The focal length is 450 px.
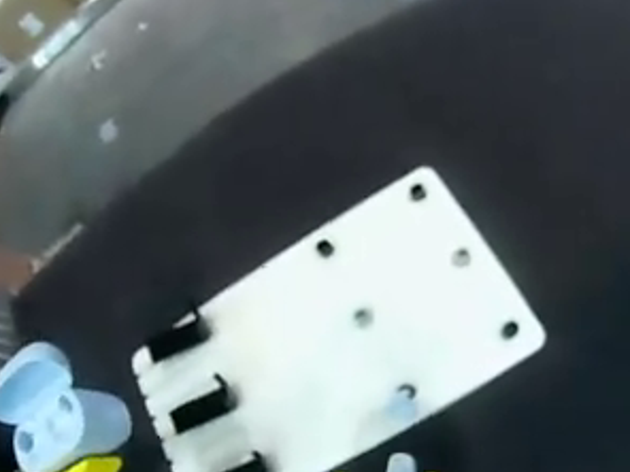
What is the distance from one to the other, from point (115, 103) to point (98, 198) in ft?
1.62

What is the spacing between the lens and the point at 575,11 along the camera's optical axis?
1.148ft

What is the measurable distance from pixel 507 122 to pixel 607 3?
0.20 meters

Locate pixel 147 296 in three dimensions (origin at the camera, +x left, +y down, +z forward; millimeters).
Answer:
(154, 49, 390)

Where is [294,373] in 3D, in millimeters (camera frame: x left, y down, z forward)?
(16, 96, 310)

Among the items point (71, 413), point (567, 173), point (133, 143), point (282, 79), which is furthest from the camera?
point (133, 143)

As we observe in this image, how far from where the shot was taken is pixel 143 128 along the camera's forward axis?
1.66 m

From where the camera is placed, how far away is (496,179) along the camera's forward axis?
31.6 cm

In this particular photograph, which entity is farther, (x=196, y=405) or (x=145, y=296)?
(x=145, y=296)

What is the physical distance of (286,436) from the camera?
295 millimetres

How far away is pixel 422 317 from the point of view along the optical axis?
11.49 inches

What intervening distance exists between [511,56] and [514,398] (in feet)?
0.95

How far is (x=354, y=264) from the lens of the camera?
325mm

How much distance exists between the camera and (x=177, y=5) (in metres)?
1.98

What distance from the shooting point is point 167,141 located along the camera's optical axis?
1569 mm

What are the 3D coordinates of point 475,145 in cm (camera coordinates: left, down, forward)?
(-12.1, -7.4, 33.2)

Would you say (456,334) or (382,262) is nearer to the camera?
(456,334)

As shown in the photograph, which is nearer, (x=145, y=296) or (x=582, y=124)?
(x=582, y=124)

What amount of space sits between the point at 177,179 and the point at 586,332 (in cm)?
37.9

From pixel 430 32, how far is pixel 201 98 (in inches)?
53.14

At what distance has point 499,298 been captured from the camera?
278 millimetres

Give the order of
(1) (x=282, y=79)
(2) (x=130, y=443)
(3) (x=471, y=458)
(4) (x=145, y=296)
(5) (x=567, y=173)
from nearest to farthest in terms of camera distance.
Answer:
1. (3) (x=471, y=458)
2. (5) (x=567, y=173)
3. (2) (x=130, y=443)
4. (4) (x=145, y=296)
5. (1) (x=282, y=79)

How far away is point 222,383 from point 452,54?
0.33 m
